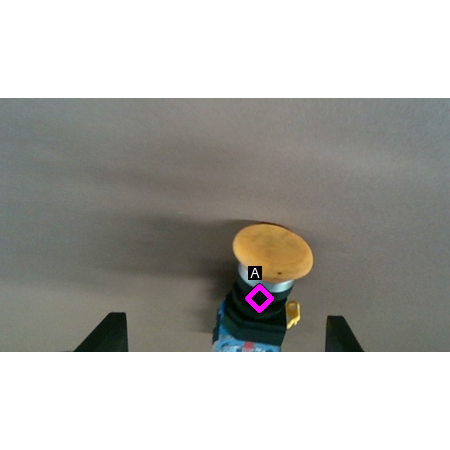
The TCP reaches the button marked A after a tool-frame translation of 1.5 centimetres to the right, 1.9 centimetres up and 0.2 centimetres back.
